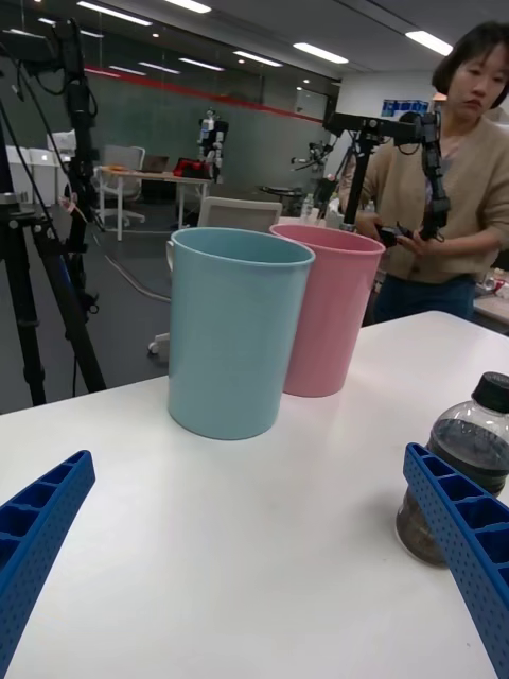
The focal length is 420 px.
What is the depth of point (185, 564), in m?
0.330
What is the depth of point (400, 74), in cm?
531.4
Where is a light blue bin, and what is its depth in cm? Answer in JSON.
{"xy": [235, 312], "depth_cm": 40.2}
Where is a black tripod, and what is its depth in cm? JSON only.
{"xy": [48, 246], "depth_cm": 65.1}
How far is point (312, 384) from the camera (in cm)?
58.3
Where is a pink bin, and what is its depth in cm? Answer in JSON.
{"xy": [339, 283], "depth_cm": 51.2}
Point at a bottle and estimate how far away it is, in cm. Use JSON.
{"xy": [477, 439], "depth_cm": 33.0}
